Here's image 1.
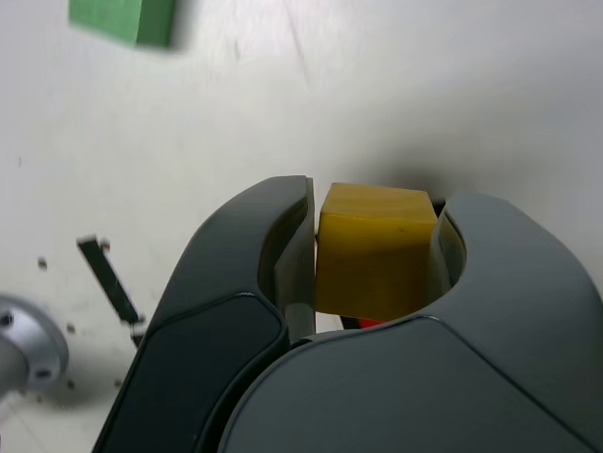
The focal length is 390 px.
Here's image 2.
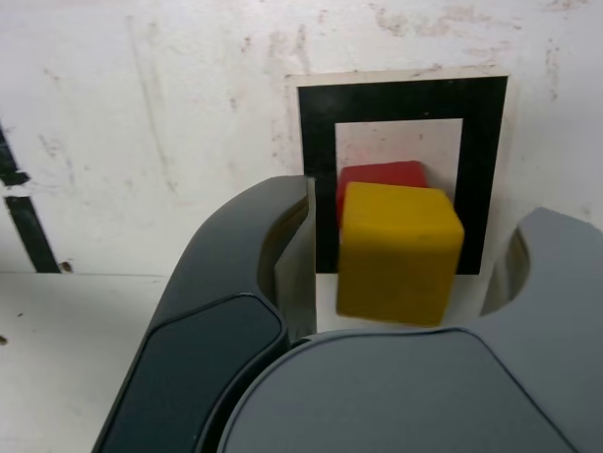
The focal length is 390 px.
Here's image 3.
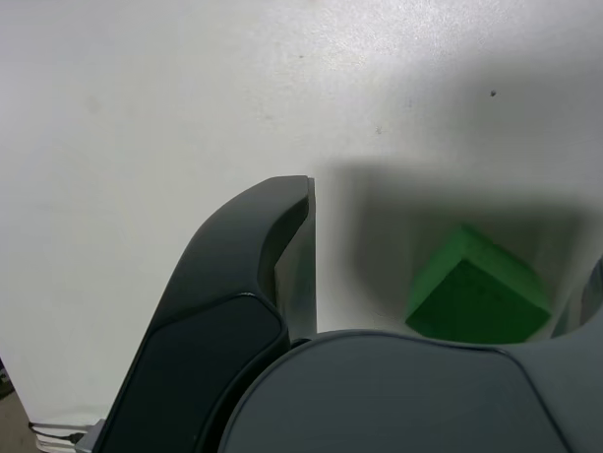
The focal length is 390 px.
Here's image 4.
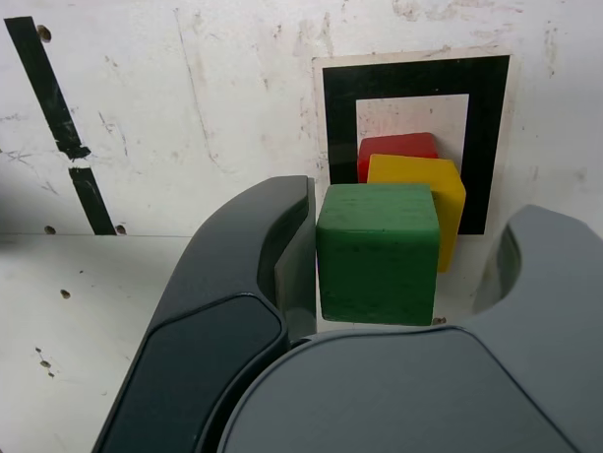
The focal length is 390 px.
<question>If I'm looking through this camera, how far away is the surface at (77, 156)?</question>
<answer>27.0 cm</answer>
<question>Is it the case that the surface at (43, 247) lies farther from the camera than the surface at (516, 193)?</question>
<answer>Yes</answer>
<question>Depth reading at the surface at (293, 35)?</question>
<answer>20.8 cm</answer>
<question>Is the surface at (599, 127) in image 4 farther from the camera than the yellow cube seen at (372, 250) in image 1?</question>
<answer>Yes</answer>
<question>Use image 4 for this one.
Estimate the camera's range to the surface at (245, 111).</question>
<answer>23.3 cm</answer>
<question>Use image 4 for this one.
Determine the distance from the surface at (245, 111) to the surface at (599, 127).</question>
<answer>19.6 cm</answer>
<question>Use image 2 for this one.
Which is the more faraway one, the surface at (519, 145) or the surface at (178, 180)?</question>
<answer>The surface at (178, 180)</answer>
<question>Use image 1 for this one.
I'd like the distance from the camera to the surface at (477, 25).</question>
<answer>20.8 cm</answer>
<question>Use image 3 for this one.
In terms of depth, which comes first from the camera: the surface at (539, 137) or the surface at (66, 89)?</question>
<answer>The surface at (539, 137)</answer>
